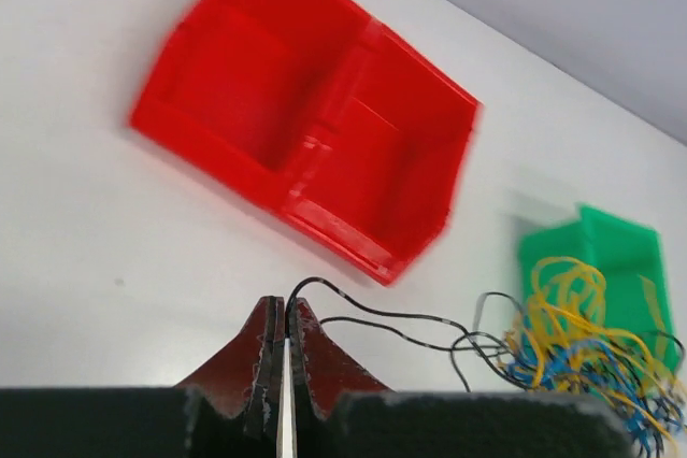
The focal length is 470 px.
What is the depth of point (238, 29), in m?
0.412
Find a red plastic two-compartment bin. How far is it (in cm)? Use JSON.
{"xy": [295, 100], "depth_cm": 41.5}
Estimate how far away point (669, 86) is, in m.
0.639
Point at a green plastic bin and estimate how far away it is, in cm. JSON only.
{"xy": [607, 241], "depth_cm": 48.1}
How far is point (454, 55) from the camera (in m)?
0.539
